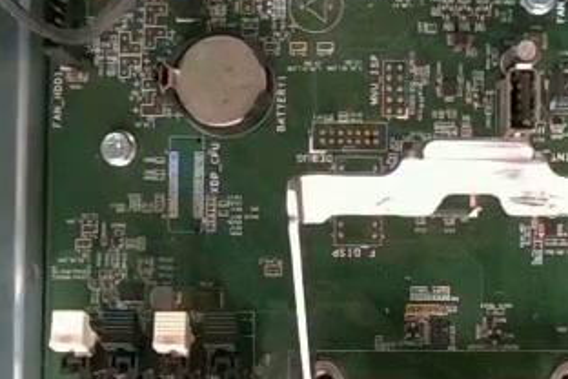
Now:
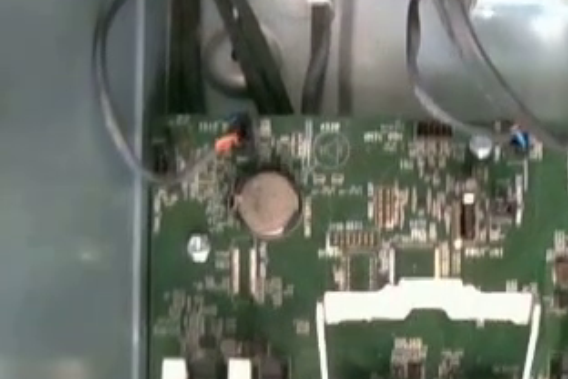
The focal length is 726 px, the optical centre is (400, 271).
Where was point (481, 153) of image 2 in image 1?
[537, 12]
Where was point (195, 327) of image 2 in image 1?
[113, 268]
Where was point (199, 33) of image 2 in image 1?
out of view
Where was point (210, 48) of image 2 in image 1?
out of view
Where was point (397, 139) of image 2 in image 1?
out of view
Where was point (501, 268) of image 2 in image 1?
out of view
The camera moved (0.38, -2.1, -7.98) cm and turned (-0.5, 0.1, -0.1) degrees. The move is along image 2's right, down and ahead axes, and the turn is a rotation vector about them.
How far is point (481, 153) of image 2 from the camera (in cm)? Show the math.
In image 1: (537, 12)
Lens distortion: small
With the camera's turn undone = (537, 12) rotated by (0.5, -0.1, 0.1) degrees = (537, 5)
Shift in y = 5 - 153 = -148 px
Pixels from centre = 5 - 271 = -266 px
Depth = (focal length * move down - pixels from centre * move ahead) / shift = (726 * (-2.1) - (-266) * (-7.98)) / (-148) = (-1524.6 - 2122.68) / (-148) = -3647.28 / (-148) = 24.6 cm
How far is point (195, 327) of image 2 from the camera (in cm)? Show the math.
In image 1: (113, 268)
Lens distortion: small
With the camera's turn undone = (113, 268) rotated by (0.5, -0.1, 0.1) degrees = (112, 261)
Shift in x = 112 - 195 = -83 px
Pixels from centre = 112 - 400 = -288 px
Depth = (focal length * move right - pixels from centre * move ahead) / shift = (726 * 0.38 - (-288) * (-7.98)) / (-83) = (275.88 - 2298.24) / (-83) = -2022.36 / (-83) = 24.4 cm
